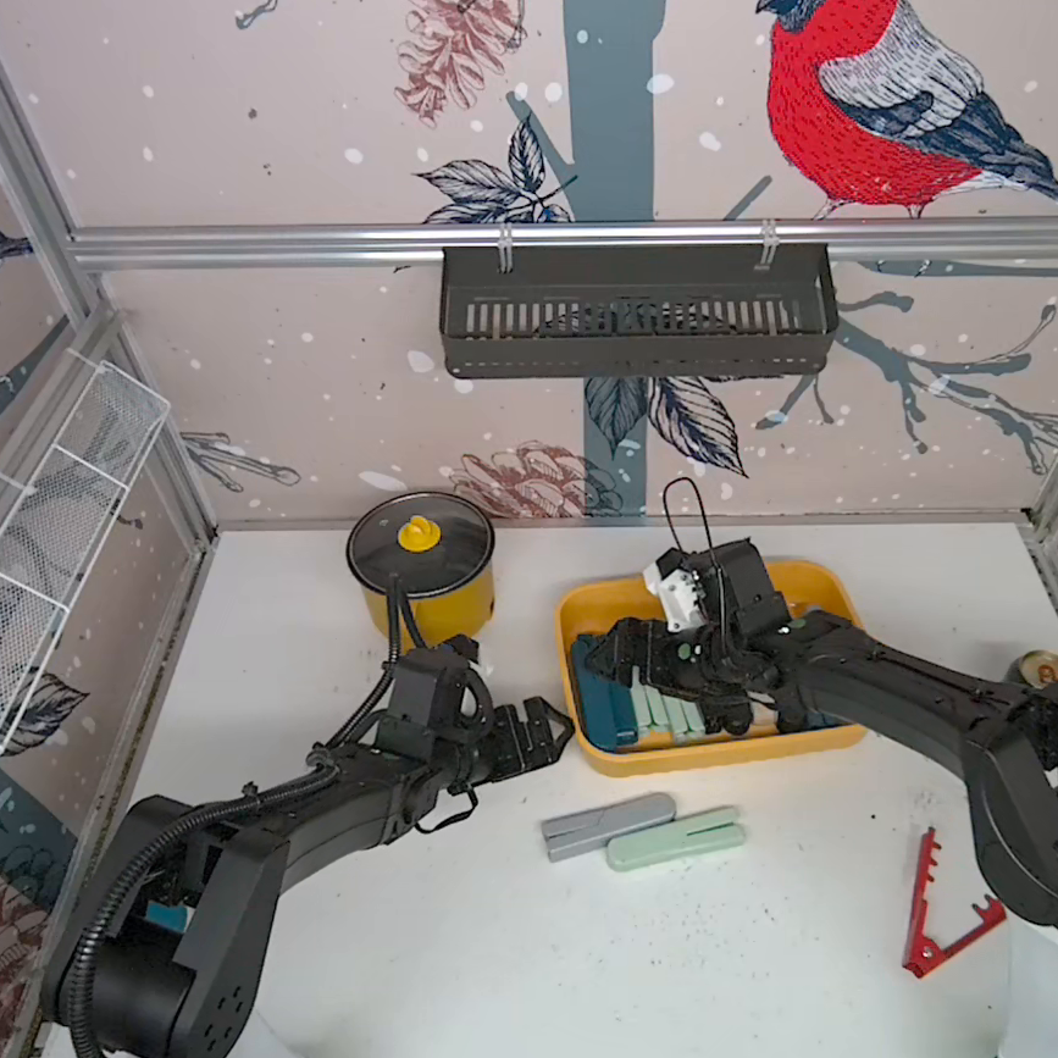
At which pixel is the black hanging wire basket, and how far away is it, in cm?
(565, 311), 108.2 cm
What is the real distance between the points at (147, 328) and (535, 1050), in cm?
89.3
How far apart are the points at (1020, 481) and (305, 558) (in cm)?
99.2
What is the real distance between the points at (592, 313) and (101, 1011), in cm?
86.9
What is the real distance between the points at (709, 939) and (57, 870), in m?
0.694
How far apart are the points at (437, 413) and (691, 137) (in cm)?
45.0
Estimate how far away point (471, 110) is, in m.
0.876
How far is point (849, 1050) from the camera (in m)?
0.816
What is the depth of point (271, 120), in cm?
87.6
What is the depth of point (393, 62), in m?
0.842
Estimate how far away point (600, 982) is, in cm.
84.7
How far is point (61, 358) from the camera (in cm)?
91.8
